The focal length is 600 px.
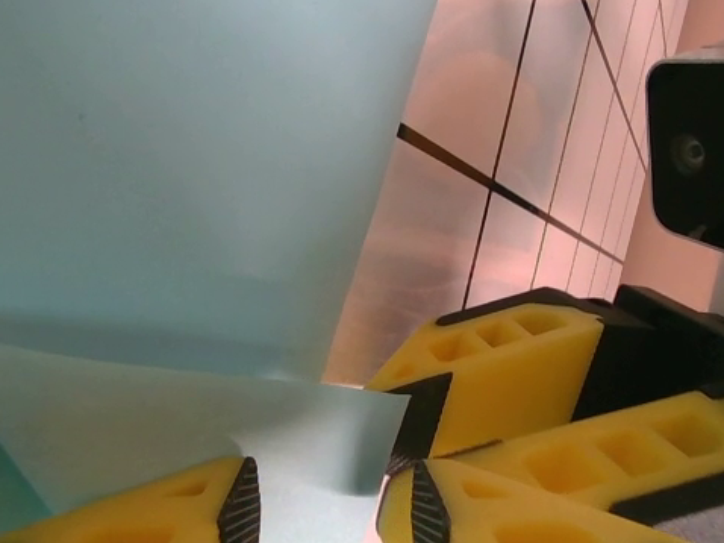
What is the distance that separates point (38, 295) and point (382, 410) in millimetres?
73

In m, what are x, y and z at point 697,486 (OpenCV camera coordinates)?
(0.052, 0.034, 0.096)

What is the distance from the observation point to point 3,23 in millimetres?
66

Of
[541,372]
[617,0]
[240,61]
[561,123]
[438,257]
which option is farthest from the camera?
[617,0]

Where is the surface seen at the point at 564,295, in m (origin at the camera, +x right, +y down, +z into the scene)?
(0.054, 0.006, 0.164)

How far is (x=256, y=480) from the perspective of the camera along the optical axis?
0.312 feet

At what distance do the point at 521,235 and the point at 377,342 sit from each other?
132mm

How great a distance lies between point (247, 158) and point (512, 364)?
0.075 meters

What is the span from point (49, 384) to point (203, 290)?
3.1cm

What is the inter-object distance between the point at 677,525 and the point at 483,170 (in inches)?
5.76

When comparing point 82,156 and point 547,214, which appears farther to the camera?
point 547,214

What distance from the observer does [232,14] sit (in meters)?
0.097

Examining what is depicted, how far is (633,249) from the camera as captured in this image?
2.199ft

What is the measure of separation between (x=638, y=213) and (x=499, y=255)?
0.482 metres

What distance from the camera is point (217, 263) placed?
0.351 ft

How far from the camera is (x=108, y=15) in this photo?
78 mm

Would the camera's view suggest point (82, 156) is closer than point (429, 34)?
Yes

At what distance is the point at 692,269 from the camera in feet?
2.129

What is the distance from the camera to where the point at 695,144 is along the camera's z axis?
14.3cm

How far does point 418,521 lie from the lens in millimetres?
92

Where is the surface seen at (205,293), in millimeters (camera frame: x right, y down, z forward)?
(-28, 4, 106)

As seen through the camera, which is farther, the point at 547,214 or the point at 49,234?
the point at 547,214

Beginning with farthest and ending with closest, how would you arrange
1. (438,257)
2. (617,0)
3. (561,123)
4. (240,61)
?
1. (617,0)
2. (561,123)
3. (438,257)
4. (240,61)
